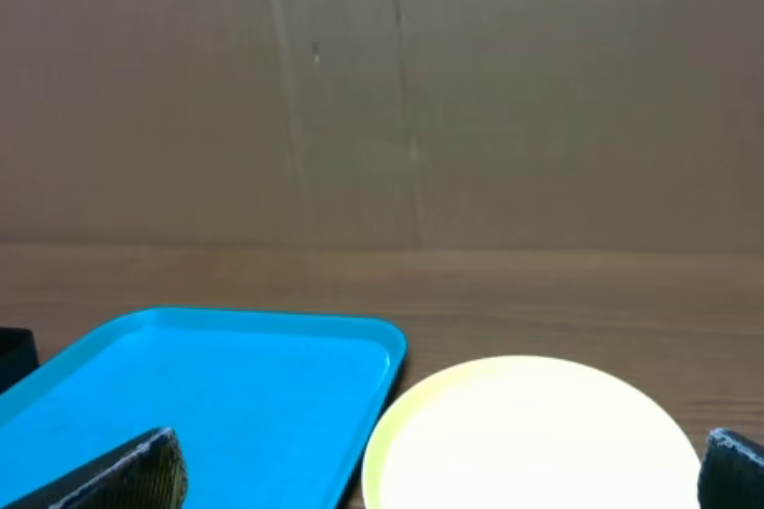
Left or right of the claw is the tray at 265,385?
Left
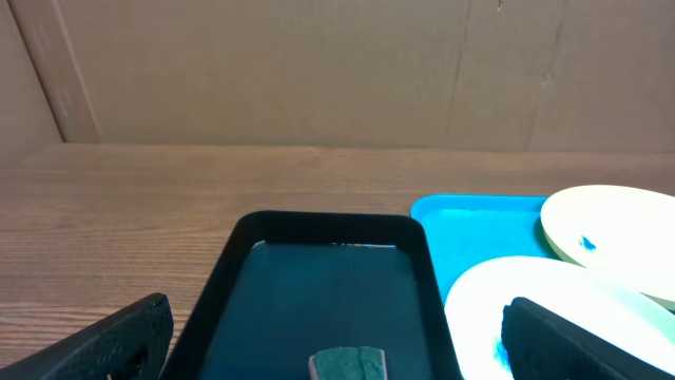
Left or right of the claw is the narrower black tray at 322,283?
Left
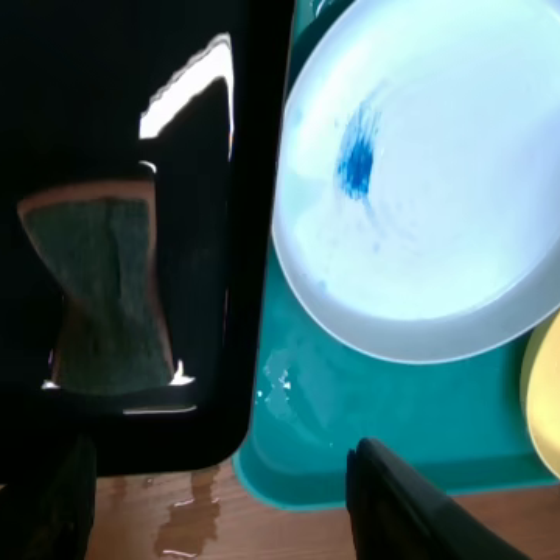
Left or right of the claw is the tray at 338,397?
Right
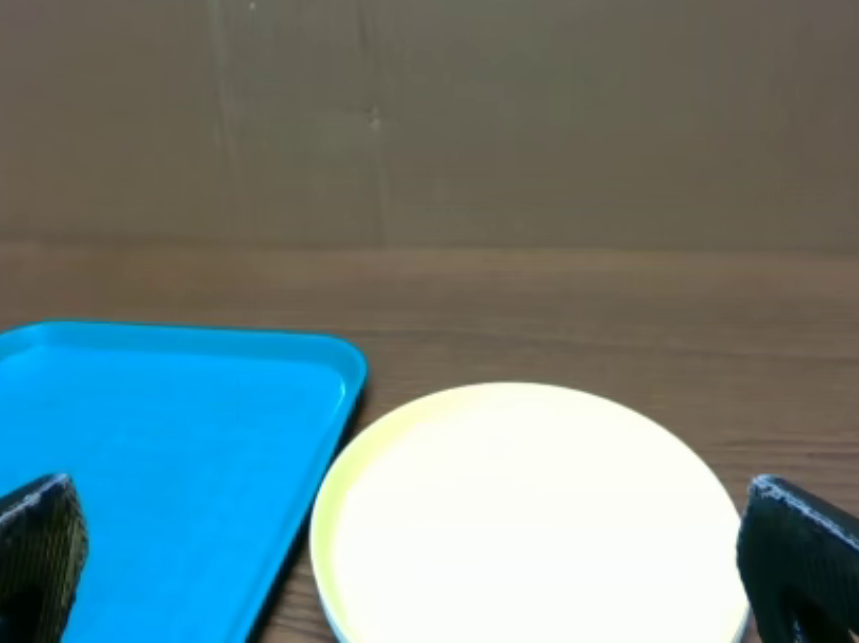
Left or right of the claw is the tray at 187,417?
Left
